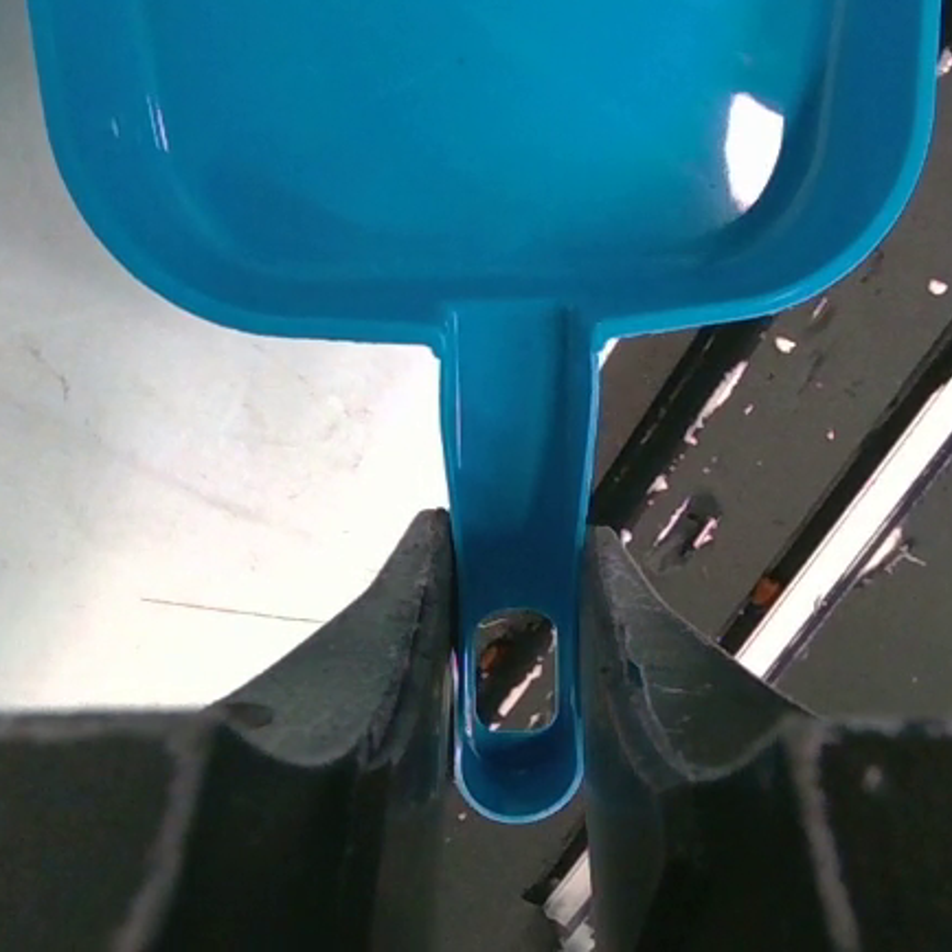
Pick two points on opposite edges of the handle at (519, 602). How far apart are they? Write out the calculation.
Actual span ≈ 7.4 cm
Edge pixels: (519, 306), (519, 821)
Span in pixels = 821 − 306 = 515 px
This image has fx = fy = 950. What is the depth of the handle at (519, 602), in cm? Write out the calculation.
Depth = focal length × actual span / span in pixels = 950 × 7.4 / 515 = 13.7 cm
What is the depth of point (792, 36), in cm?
13.8
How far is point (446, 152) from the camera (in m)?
0.134
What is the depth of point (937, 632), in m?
0.259
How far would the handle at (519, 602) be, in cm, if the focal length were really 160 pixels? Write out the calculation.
Depth = focal length × actual span / span in pixels = 160 × 7.4 / 515 = 2.3 cm
